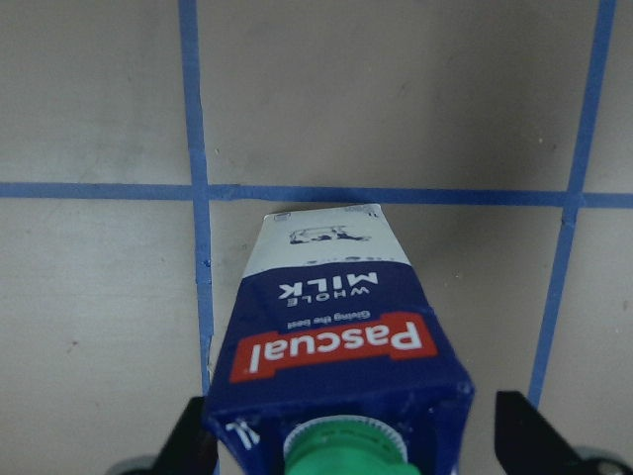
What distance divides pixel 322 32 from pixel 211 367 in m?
0.23

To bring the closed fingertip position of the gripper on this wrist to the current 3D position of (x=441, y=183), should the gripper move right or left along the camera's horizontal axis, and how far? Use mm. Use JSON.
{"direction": "right", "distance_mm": 64}

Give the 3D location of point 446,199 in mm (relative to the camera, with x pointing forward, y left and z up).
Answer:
(291, -79, 22)

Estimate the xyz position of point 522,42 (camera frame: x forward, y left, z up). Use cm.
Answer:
(26.4, -11.6, 11.1)

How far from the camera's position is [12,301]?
310 millimetres

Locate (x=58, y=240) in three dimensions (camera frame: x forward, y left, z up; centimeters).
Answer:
(29.7, 17.2, -0.4)

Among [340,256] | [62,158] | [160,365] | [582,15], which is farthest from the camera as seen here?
[160,365]

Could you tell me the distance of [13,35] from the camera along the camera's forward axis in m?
0.26

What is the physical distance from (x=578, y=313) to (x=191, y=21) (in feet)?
1.03

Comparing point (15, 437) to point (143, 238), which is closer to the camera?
point (143, 238)

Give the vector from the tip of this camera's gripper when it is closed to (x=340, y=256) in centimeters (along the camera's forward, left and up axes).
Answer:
(4.3, 0.3, 5.0)

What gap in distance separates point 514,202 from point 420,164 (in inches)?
2.62

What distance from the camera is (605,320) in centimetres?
32.0

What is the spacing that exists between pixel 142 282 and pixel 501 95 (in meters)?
0.26

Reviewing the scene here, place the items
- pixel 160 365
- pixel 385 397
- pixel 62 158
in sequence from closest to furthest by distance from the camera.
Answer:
pixel 385 397, pixel 62 158, pixel 160 365

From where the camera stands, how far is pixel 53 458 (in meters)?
0.35

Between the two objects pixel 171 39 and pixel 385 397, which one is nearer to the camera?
pixel 385 397

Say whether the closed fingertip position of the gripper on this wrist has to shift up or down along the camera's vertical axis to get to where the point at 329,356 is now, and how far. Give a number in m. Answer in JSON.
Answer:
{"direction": "up", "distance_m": 0.025}

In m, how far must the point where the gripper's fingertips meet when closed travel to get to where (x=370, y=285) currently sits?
0.04

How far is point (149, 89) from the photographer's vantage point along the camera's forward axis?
0.27 meters

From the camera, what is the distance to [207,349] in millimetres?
323

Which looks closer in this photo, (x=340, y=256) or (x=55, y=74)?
(x=340, y=256)

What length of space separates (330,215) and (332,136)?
4.9 cm

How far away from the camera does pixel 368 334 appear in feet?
0.46

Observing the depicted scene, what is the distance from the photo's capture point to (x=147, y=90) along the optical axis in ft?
0.88

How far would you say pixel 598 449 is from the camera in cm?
35.5

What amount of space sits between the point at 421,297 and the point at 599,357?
0.24 meters
